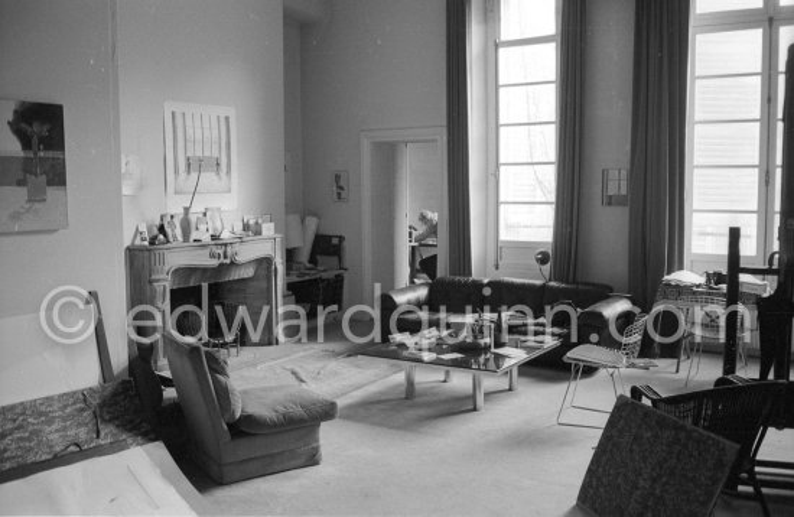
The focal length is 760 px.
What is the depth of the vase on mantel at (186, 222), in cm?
705.9
